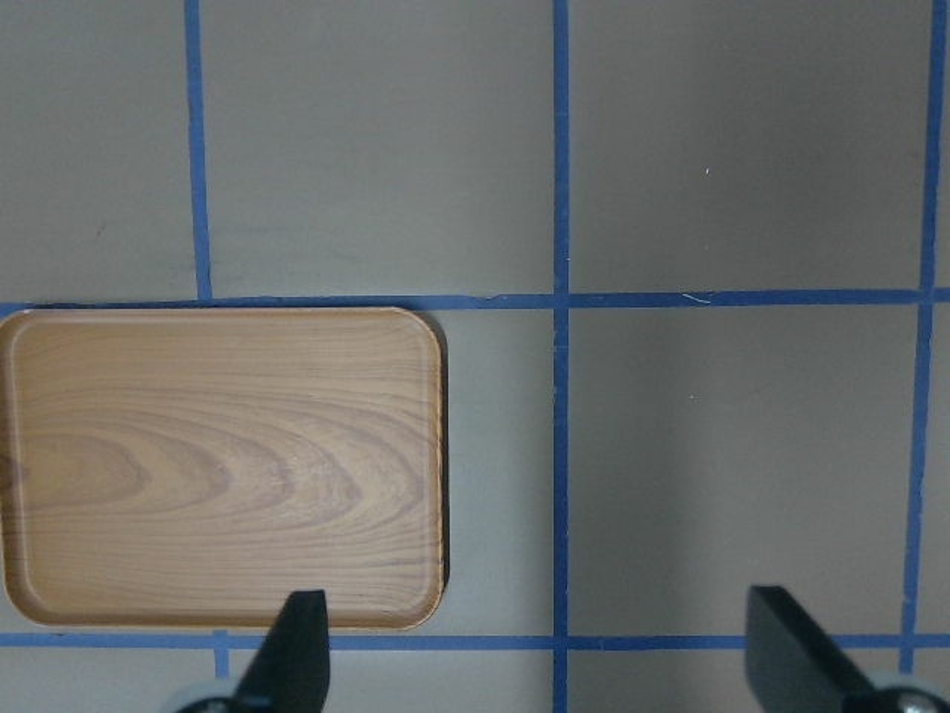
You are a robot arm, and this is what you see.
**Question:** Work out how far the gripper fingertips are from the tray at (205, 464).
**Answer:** About 0.381 meters

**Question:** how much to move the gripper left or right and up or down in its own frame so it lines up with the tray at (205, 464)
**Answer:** Left 0.206 meters, down 0.052 meters

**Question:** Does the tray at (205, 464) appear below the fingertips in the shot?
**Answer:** No

